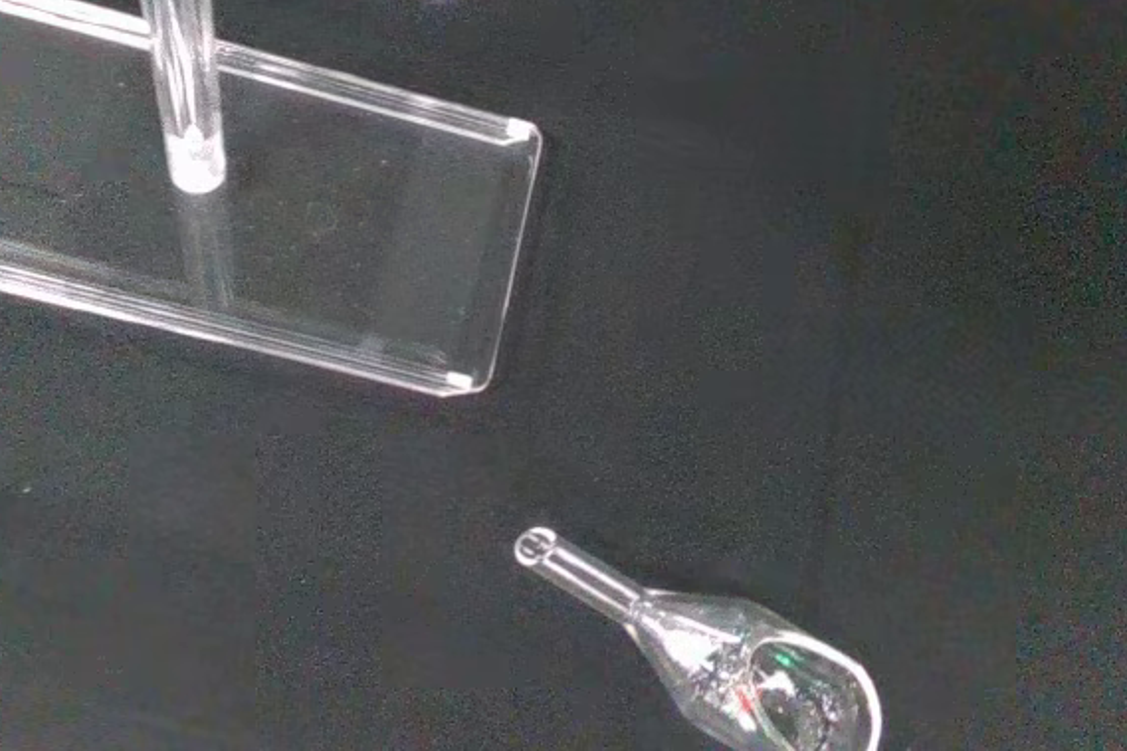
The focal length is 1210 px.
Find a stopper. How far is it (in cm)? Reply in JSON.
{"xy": [727, 682], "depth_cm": 32.8}
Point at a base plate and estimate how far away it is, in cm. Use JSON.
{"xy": [292, 226], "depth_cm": 37.3}
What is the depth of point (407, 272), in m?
0.374
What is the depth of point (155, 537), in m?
0.326
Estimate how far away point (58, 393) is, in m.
0.338
